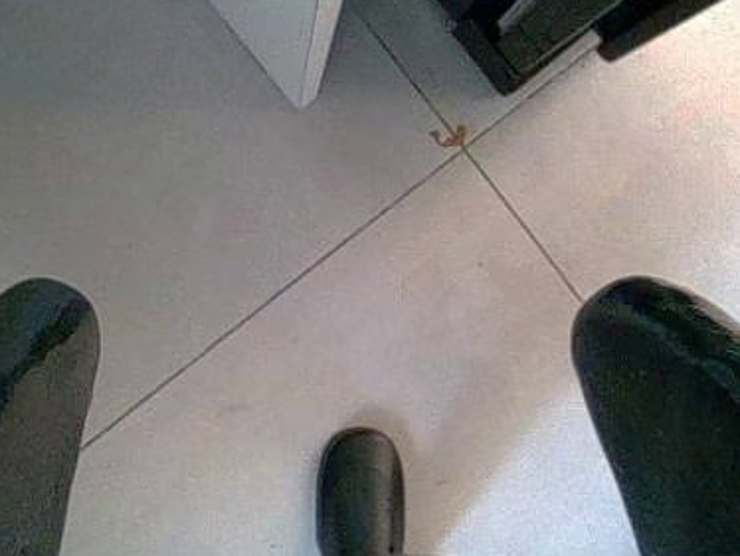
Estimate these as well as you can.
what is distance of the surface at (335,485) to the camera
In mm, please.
610 mm.
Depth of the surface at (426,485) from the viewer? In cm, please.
64.1 cm.
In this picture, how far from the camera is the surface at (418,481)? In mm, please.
640 mm.
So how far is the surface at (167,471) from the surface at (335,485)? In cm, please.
13.0 cm.
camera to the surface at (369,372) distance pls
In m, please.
0.636 m.
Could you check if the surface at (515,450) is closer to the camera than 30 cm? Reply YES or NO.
NO.
